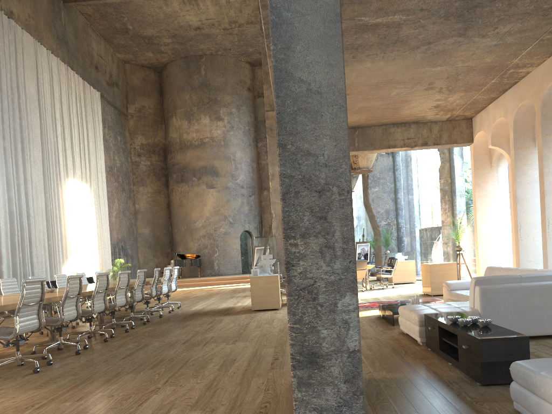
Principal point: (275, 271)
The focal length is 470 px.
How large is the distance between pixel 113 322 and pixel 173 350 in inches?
98.8

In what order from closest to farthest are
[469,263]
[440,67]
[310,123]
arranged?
[310,123]
[440,67]
[469,263]

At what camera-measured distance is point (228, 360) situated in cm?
515

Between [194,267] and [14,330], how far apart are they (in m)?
19.6

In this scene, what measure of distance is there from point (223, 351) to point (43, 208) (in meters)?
12.2

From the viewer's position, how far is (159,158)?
1005 inches

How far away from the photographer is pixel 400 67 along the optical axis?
284 inches

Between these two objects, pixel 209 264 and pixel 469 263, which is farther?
pixel 469 263

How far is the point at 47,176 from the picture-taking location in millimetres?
15652

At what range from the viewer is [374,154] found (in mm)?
14895

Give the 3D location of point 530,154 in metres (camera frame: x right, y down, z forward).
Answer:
(4.58, -2.09, 8.52)

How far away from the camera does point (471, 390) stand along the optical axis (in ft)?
11.6

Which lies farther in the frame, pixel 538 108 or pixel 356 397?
pixel 538 108

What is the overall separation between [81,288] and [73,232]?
466 inches

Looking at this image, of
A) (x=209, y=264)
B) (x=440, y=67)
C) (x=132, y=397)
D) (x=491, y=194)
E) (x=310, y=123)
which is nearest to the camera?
(x=310, y=123)

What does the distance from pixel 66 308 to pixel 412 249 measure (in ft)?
79.5

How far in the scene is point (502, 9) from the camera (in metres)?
5.62

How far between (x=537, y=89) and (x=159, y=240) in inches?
811

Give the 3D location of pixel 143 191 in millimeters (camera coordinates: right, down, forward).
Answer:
(-6949, -4153, 24773)

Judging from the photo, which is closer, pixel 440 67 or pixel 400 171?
pixel 440 67

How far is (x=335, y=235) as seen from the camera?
2945 millimetres

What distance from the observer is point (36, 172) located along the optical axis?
15.0 meters

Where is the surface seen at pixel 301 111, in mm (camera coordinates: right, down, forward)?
(158, -985, 2931)
